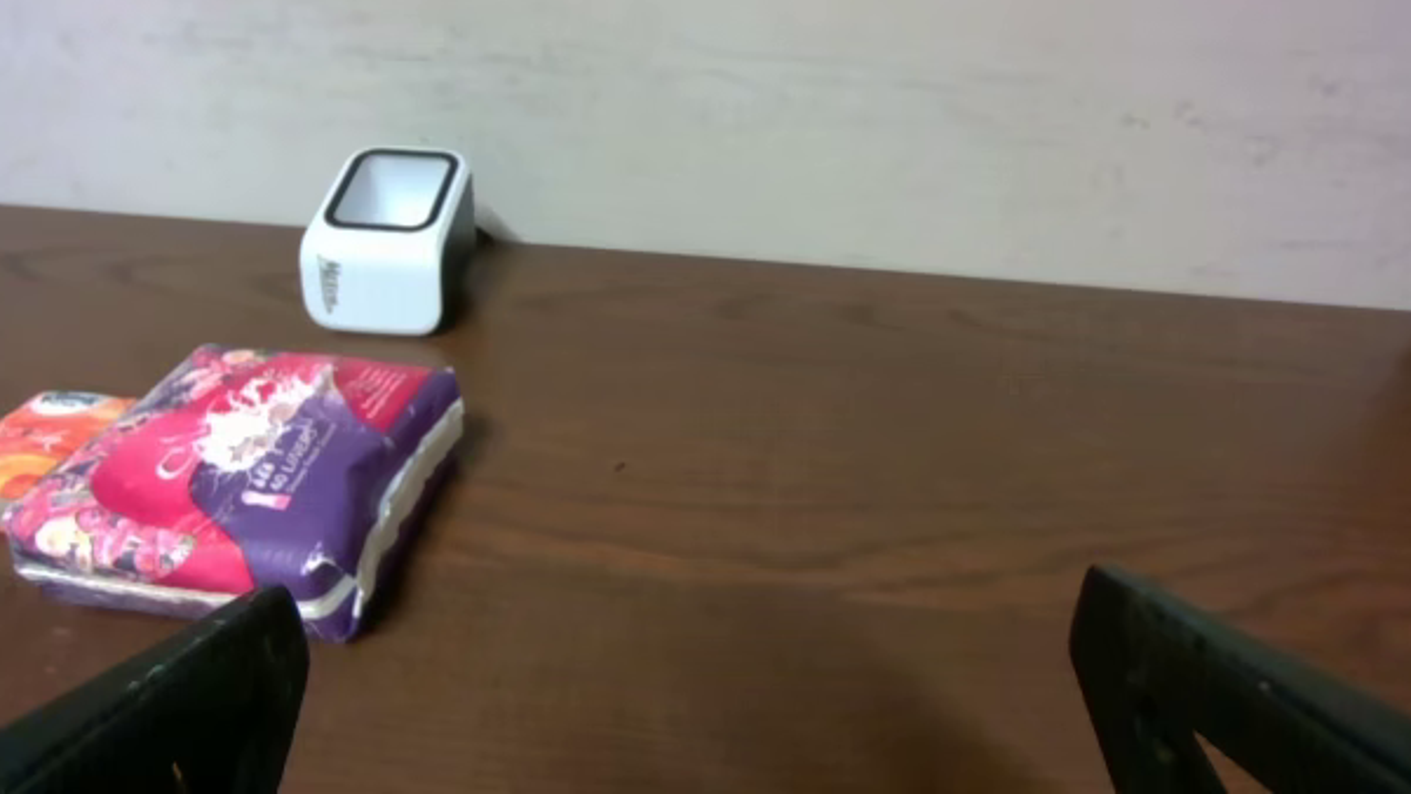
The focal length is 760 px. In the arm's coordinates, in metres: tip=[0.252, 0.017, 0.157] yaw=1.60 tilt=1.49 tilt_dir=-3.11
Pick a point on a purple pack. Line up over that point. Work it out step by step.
Purple pack: pixel (250, 485)
Going straight down, the gripper lands: below the image
Offset right in the image: about -0.154 m
Offset up in the image: about 0.154 m
Image right, in the arm's axes = (cos(yaw), sin(yaw)) = (cos(1.60), sin(1.60)) = (-0.029, 1.000)
Image up, in the arm's axes = (-sin(yaw), cos(yaw)) = (-1.000, -0.029)
Move = offset right * image right + offset up * image up = -0.154 * (-0.029, 1.000) + 0.154 * (-1.000, -0.029) = (-0.150, -0.158) m
Target = tip + move = (0.252, 0.017) + (-0.150, -0.158) = (0.102, -0.141) m
Distance to move = sqrt((-0.150)^2 + (-0.158)^2) = 0.218 m
Lined up already (within 0.02 m)? 0.218 >= 0.02, so no
